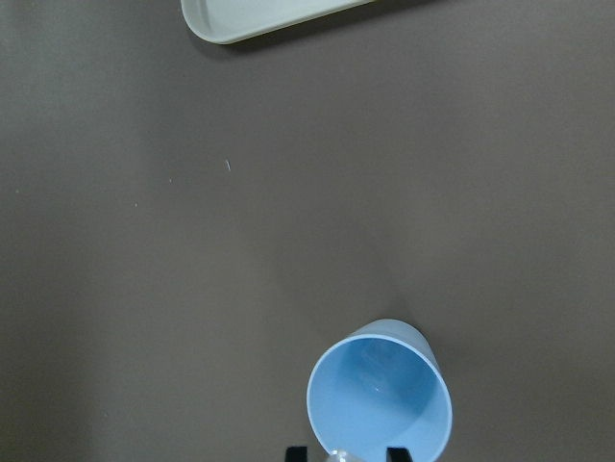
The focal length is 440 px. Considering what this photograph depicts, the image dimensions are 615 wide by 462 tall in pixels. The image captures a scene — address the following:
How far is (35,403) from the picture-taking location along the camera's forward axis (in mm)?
407

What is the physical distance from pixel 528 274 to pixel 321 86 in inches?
7.52

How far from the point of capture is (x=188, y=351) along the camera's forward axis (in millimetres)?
359

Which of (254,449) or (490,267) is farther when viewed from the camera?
(254,449)

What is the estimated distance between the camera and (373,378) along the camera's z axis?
0.309 m

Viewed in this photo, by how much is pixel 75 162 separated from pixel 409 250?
0.292m

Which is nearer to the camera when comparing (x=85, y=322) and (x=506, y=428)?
(x=506, y=428)

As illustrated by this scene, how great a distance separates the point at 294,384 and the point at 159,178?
0.640ft

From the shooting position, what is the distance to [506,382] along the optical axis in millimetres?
292

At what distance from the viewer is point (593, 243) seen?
275 millimetres

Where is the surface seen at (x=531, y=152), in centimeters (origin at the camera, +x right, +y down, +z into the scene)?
(14.3, -4.9, 28.4)

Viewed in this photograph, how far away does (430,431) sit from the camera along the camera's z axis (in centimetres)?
24.6

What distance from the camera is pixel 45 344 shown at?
0.401 meters

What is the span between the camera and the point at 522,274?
0.287 meters

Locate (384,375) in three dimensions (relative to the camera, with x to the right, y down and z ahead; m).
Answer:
(0.053, 0.102, 0.309)

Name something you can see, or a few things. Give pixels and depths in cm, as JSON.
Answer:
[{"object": "open cup", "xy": [381, 398], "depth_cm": 30.0}]

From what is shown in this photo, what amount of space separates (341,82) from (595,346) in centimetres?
24.0

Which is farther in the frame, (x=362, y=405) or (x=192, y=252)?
(x=192, y=252)
